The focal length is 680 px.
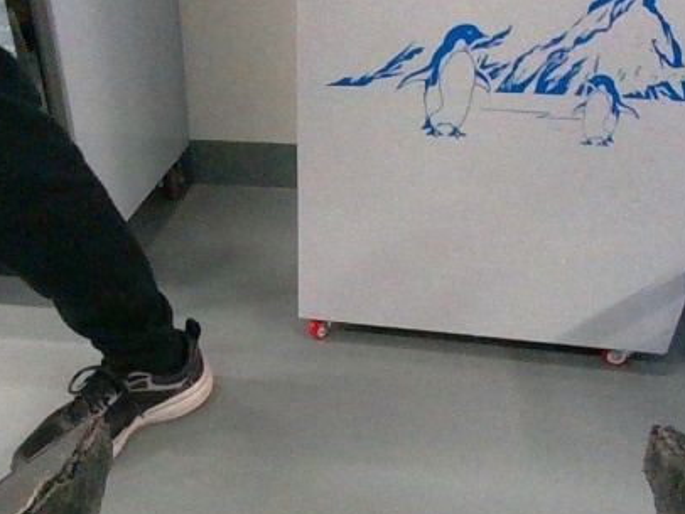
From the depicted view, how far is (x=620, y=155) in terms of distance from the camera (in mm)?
818

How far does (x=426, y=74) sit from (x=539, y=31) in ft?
0.430

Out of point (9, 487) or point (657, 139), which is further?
point (657, 139)

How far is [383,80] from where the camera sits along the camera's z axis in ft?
2.683

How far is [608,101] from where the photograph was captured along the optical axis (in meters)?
0.792

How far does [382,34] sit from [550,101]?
210mm

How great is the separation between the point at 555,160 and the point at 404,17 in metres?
0.248

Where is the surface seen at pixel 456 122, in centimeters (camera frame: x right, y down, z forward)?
(13.6, -16.1, 82.8)

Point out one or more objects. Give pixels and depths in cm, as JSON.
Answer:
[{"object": "black shoe", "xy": [140, 398], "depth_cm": 82.1}]

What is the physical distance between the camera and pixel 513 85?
79.8cm

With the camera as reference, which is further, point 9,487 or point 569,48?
point 569,48

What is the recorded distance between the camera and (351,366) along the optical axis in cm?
94.3

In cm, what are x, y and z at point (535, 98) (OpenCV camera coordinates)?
(22.3, -18.3, 80.2)

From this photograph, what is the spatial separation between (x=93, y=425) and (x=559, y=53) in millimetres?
779

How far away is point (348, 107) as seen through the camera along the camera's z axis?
837mm

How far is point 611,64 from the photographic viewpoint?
2.538 ft

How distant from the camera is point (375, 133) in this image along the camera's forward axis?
0.848 m
